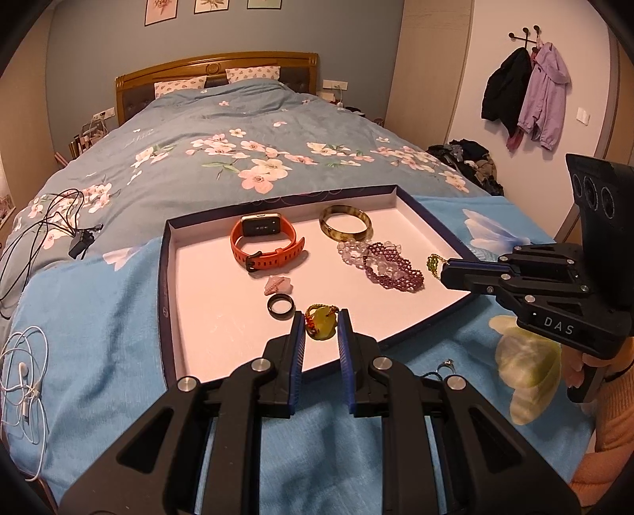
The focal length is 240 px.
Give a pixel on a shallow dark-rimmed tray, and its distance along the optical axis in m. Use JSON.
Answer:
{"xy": [167, 278], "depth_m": 0.179}

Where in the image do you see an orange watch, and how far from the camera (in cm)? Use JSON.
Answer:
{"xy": [263, 243], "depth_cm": 25.1}

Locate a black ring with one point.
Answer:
[280, 306]

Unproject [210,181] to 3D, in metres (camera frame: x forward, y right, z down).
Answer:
(0.427, -0.214, -0.145)

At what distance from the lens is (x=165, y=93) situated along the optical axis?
1.265 meters

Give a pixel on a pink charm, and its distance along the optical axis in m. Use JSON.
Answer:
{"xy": [277, 284], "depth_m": 0.207}

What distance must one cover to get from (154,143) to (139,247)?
64.8cm

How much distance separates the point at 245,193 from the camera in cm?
43.0

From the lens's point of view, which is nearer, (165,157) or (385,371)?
(385,371)

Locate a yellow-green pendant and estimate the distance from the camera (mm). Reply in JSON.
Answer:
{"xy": [323, 323], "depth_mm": 122}

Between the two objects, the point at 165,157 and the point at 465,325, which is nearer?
the point at 465,325

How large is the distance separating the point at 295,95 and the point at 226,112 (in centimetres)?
77.8

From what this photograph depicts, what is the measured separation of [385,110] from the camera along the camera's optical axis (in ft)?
7.493

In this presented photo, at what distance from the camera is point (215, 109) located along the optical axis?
103.3cm

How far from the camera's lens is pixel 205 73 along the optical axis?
1.392 m

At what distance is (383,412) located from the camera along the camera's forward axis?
0.209 ft

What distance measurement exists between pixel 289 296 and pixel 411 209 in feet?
0.672

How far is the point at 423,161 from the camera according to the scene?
80.4 cm

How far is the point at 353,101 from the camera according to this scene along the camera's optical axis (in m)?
2.120

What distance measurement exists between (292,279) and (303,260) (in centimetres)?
2.7

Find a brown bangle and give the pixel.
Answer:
[345, 228]

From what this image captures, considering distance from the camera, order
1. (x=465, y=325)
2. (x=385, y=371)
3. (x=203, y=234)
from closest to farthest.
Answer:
1. (x=385, y=371)
2. (x=465, y=325)
3. (x=203, y=234)

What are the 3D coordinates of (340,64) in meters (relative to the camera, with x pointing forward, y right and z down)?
(1.787, 0.199, -1.806)
